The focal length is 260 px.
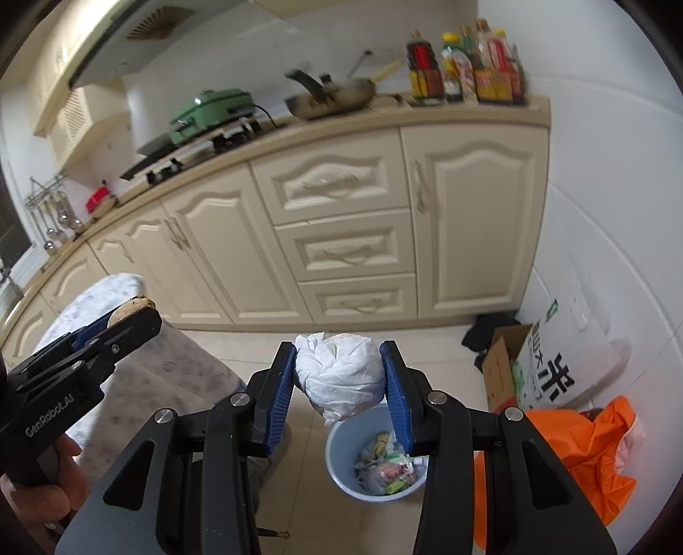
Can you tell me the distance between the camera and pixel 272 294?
3.203 ft

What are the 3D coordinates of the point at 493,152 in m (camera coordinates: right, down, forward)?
(0.390, -0.317, 0.508)

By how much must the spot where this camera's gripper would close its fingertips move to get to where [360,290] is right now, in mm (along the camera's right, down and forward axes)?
(84, -3, 766)

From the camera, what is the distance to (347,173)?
62.9cm

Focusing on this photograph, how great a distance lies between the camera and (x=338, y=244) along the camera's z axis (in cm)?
78.3

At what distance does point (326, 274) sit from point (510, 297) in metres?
0.676

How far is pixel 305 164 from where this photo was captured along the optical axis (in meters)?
0.625

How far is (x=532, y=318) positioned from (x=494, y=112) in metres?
0.672

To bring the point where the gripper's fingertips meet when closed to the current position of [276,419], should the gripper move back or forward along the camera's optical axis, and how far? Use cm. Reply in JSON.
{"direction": "back", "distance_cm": 5.3}

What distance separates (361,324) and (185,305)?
84.8 centimetres

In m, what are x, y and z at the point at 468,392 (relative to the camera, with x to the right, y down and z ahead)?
(0.456, 0.383, 0.756)

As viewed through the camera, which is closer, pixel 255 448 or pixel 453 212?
pixel 255 448

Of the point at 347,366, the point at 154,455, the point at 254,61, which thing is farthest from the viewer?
the point at 254,61

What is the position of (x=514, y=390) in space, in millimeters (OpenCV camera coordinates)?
(478, 294, 536)

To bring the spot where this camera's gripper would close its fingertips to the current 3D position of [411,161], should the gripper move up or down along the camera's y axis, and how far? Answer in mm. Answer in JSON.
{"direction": "up", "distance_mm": 329}

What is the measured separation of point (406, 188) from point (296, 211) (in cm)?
31.0

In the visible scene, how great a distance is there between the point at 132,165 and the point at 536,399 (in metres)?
2.240

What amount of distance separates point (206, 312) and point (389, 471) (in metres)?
1.021

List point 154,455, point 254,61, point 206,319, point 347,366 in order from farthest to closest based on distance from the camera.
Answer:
point 206,319, point 254,61, point 347,366, point 154,455

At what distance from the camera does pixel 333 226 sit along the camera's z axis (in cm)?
74.2

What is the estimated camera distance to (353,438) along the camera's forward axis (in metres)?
0.600

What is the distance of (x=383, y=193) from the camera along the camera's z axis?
651mm

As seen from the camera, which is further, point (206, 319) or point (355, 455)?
point (206, 319)

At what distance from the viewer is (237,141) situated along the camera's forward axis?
30.73 inches

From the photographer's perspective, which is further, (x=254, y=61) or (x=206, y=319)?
(x=206, y=319)

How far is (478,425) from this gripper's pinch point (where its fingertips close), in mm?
78

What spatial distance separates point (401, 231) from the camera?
0.718 m
